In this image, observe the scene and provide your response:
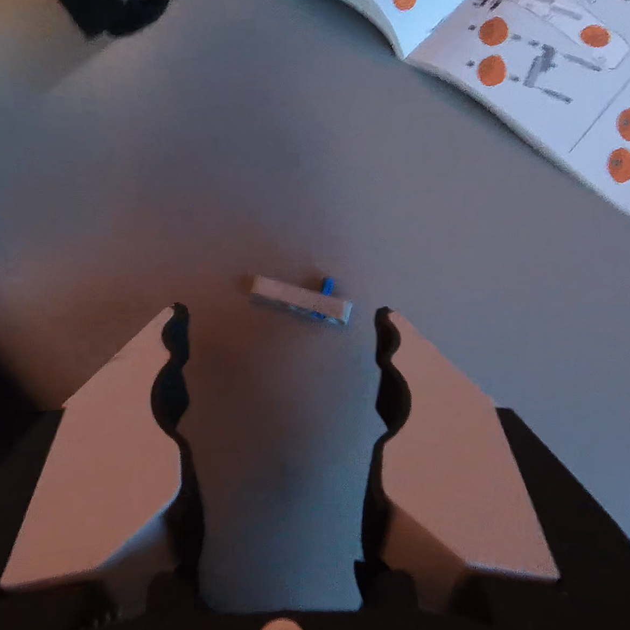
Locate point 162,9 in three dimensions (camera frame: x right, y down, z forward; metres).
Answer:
(-0.056, -0.109, 0.162)

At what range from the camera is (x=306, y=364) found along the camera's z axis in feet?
0.543

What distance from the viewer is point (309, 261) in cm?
17.9

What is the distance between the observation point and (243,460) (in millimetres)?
153

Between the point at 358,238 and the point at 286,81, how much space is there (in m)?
0.084

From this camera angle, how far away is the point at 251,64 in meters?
0.207

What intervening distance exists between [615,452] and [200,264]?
17.2cm

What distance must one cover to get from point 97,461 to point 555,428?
157 mm

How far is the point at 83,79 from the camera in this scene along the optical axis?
19.9 centimetres

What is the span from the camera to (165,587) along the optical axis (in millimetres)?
55

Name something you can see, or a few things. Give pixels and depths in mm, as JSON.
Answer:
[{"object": "blue pin", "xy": [327, 284], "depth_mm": 173}, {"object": "pale beam", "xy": [300, 303], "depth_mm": 167}]

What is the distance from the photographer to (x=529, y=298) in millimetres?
179

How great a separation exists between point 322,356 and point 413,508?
0.327ft

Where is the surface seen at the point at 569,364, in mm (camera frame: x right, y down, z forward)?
(97, 20, 171)

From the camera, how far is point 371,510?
0.072 m
